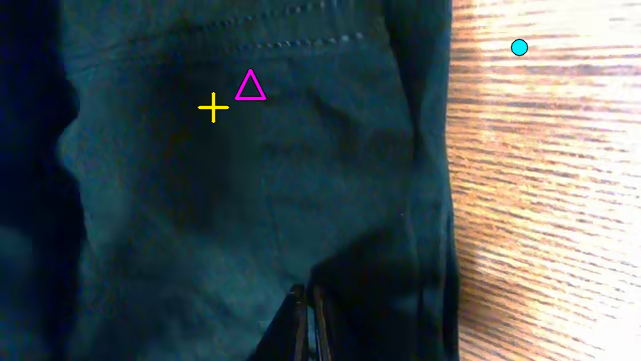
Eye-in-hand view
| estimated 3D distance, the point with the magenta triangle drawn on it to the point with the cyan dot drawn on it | 7.2 cm |
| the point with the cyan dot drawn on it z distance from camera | 6.6 cm |
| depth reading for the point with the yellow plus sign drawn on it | 11.0 cm |
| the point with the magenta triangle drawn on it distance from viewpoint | 10.2 cm |
